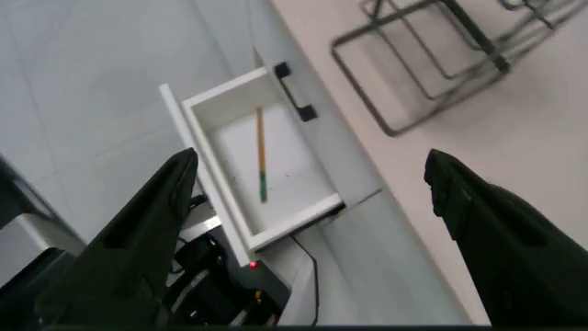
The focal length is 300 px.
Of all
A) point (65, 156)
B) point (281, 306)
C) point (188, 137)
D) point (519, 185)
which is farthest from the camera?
point (65, 156)

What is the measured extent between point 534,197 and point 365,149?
0.170 meters

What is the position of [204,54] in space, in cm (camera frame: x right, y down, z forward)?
(-34.2, -43.9, 117.3)

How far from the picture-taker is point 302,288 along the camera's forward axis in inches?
30.44

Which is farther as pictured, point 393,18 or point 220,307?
point 220,307

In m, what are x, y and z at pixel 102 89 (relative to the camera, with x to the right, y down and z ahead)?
(-0.744, -0.302, 1.171)

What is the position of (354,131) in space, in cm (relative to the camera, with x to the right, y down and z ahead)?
(6.3, -3.4, 30.1)

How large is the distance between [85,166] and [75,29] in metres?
0.604

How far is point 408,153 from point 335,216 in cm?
37.1

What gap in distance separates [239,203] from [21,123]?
3.515 ft

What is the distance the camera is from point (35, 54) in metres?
1.226

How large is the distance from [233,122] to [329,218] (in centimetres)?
33.3

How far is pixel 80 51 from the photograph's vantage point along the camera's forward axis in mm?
1215

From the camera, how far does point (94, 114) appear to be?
1.149 metres

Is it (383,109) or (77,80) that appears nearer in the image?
(383,109)

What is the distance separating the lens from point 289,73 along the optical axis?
0.461 metres

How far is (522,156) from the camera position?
0.981ft

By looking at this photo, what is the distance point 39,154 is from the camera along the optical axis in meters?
1.130

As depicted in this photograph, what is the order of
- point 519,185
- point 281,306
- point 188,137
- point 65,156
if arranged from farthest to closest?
point 65,156, point 281,306, point 188,137, point 519,185

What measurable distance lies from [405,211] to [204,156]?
403 millimetres

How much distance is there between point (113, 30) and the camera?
1225 millimetres

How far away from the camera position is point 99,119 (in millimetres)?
1143
